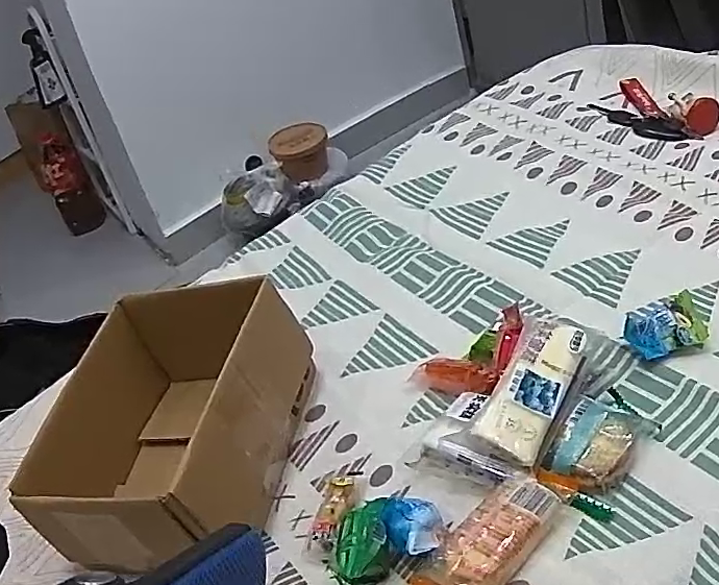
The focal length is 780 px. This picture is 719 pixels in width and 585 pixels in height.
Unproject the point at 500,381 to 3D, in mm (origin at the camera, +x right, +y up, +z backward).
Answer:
(89, -56, -483)

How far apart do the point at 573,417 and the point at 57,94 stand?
67.92 inches

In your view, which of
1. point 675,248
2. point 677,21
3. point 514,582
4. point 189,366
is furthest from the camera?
point 677,21

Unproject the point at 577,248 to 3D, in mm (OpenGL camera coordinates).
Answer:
(187, 39, -653)

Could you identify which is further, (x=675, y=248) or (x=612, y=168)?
(x=612, y=168)

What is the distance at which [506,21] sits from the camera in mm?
1870

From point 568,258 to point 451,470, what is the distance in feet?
0.81

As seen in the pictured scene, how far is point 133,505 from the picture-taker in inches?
17.45

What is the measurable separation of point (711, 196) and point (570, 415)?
304 mm

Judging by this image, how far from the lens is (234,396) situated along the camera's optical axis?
509 millimetres

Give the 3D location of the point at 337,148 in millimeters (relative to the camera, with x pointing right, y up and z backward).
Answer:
(-59, 341, -1838)

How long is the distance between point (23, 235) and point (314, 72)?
1.07m

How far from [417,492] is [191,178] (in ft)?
4.61

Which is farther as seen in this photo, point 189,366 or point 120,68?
point 120,68

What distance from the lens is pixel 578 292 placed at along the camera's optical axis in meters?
0.61

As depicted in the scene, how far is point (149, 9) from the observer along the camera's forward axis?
61.51 inches

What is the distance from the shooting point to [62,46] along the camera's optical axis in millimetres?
1617

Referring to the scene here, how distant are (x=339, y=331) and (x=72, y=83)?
1364 millimetres

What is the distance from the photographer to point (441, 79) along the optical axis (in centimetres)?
206.1

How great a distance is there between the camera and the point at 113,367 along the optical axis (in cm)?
62.2

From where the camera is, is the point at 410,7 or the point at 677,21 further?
the point at 410,7

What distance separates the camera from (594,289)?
0.61m

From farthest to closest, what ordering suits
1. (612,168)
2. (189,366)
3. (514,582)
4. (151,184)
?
(151,184) > (612,168) > (189,366) > (514,582)
